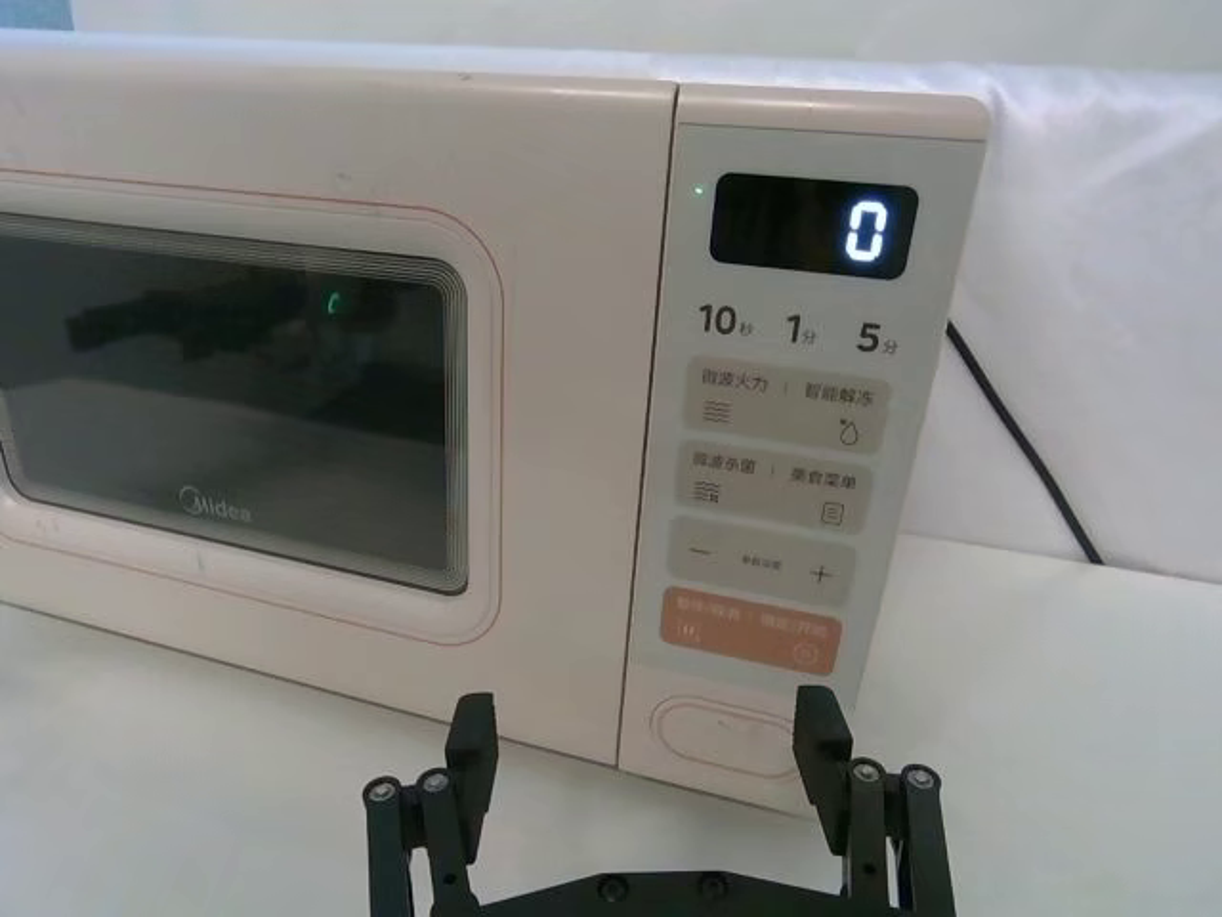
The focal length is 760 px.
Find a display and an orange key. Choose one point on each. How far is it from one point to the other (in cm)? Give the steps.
Display: pixel (814, 226), depth: about 19.9 cm
Orange key: pixel (751, 633), depth: about 24.8 cm
Offset in the image plane: about 11.9 cm
Depth offset = 24.8 - 19.9 = 4.9 cm
Distance = sqrt(offset in the image plane^2 + depth offset^2) = sqrt(11.9^2 + 4.9^2) = 12.9 cm
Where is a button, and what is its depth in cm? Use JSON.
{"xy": [730, 730], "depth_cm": 26.6}
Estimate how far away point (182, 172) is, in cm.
25.1
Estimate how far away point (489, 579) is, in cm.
27.3
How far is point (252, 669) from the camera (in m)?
0.342
